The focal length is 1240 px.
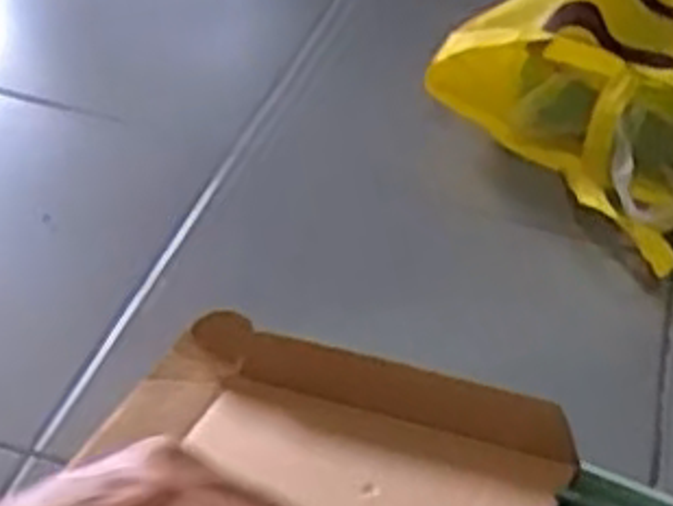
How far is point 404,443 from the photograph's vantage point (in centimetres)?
80.1

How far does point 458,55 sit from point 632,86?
16.6 cm

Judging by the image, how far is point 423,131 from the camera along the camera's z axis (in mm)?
1148

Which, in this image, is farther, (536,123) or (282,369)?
(536,123)

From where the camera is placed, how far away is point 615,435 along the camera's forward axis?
93.0 centimetres

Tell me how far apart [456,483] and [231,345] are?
19.2 centimetres

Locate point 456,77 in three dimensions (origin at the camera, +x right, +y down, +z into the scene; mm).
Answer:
(114, -167, 1168)

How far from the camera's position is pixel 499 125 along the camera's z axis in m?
1.19

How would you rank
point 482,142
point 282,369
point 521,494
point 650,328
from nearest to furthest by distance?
point 521,494 → point 282,369 → point 650,328 → point 482,142

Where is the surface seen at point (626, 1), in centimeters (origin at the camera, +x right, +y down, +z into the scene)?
(30.5, -26.5, 129.3)

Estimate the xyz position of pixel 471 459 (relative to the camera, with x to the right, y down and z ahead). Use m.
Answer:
(0.086, 0.130, 0.787)

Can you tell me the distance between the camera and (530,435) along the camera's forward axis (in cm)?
79.2

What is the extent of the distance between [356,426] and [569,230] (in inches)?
13.35

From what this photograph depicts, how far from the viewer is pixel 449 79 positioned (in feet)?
3.84

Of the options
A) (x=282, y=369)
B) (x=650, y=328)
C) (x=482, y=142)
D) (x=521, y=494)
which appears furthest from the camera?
(x=482, y=142)

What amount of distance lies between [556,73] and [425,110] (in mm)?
127

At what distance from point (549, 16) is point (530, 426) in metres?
0.53

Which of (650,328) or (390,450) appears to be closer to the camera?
(390,450)

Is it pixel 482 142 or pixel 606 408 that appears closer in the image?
pixel 606 408

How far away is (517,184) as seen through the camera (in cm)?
111.5

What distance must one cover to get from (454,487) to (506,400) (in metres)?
0.07

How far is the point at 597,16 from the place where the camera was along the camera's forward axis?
120.5 centimetres

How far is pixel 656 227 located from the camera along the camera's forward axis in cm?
104.2
